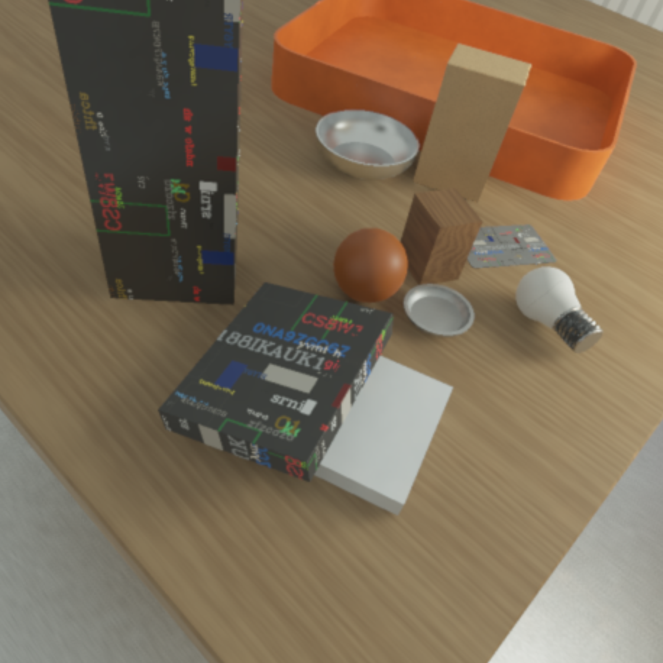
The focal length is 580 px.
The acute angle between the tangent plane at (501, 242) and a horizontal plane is 0°.
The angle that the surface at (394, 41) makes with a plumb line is 90°.
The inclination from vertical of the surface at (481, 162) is 0°.
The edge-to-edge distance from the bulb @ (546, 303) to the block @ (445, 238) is 5 cm.
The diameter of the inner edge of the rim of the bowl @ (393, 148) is 10 cm.
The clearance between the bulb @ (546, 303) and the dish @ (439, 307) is 4 cm.
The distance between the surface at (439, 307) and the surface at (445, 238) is 5 cm.
